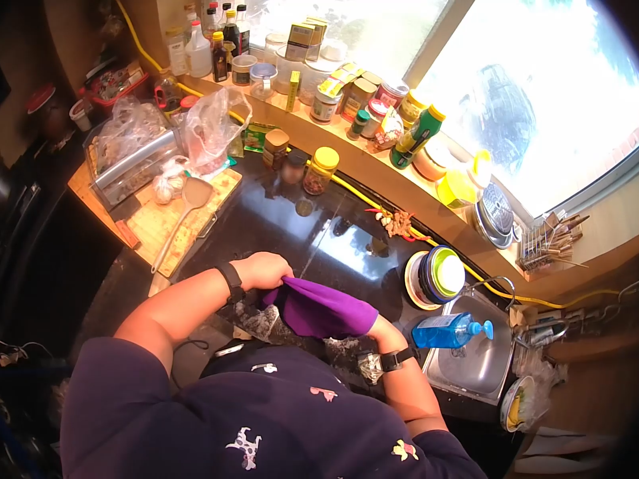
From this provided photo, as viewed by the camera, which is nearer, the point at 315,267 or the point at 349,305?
the point at 349,305

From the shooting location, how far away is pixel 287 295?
0.56 m

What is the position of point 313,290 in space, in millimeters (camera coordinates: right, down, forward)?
(-11, 97, 467)

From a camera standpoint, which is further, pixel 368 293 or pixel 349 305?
pixel 368 293

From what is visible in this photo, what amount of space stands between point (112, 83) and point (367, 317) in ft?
3.81

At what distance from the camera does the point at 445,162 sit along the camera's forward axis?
0.66 m

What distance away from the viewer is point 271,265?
43.6cm

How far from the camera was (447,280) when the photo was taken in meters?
0.66

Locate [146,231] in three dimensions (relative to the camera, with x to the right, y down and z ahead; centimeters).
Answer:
(-52.1, -2.6, 61.1)

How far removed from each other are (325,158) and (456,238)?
1.809 feet

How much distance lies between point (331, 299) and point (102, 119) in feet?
3.83

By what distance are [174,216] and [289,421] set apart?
65.8 centimetres

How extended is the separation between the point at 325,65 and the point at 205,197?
0.53m

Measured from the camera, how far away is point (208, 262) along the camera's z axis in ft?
2.15

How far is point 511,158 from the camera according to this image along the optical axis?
66.5cm

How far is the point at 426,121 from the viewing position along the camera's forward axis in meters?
0.53

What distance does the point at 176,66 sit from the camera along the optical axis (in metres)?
0.58

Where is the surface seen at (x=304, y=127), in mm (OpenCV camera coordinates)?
(-42, -343, 698)

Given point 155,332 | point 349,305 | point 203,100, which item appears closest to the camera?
point 155,332

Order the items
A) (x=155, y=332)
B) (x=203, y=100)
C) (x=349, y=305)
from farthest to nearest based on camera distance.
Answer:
(x=203, y=100), (x=349, y=305), (x=155, y=332)

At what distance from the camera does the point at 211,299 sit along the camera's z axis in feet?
1.15

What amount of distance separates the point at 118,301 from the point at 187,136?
1.15 metres
